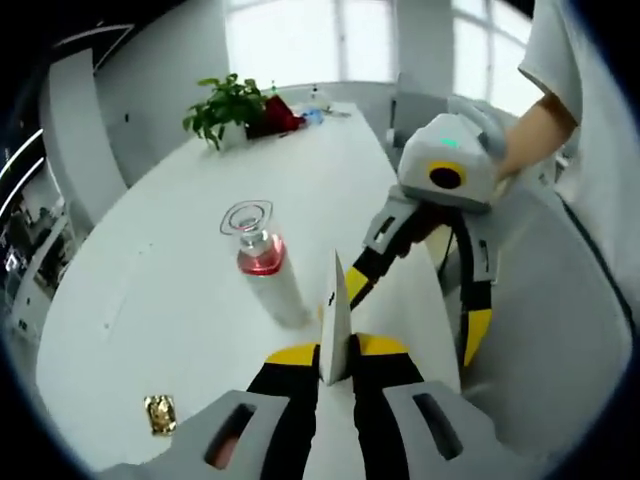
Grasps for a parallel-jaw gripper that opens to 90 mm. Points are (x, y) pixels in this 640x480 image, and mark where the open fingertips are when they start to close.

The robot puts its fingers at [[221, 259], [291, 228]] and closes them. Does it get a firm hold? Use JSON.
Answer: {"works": true}

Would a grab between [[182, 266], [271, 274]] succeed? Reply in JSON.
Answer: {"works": false, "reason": "slips"}

